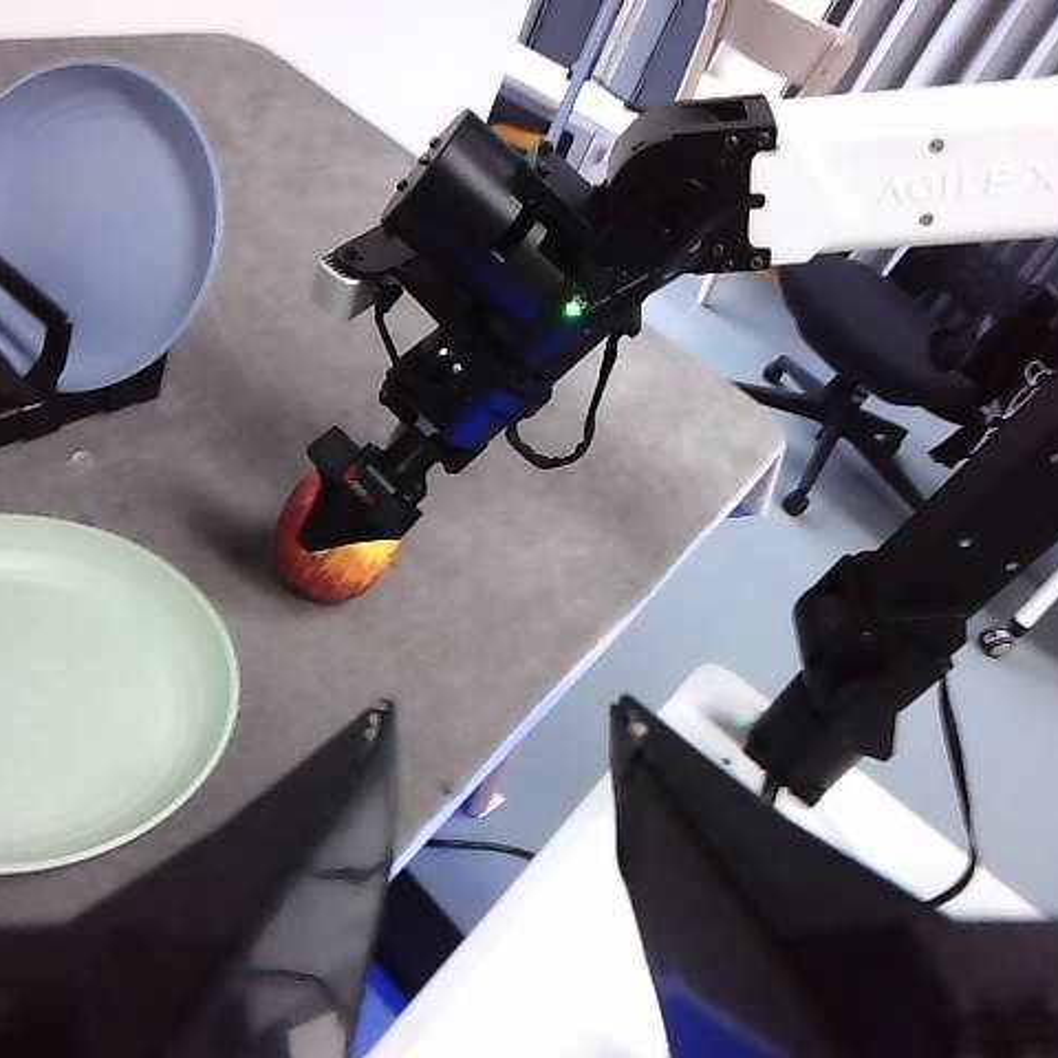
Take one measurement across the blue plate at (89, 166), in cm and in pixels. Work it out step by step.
Actual size: about 19.0 cm
Edges: (34, 73), (174, 343)
Apparent size = sqrt((174 - 34)^2 + (343 - 73)^2) = 304 px
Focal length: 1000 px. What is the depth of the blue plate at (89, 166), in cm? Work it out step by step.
Depth = focal length * actual size / apparent size = 1000 * 19.0 / 304 = 62.5 cm
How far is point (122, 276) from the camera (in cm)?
60.8
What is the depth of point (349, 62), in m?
1.362
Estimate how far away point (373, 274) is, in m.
0.467
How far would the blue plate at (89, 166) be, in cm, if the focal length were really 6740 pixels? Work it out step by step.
Depth = focal length * actual size / apparent size = 6740 * 19.0 / 304 = 421.2 cm
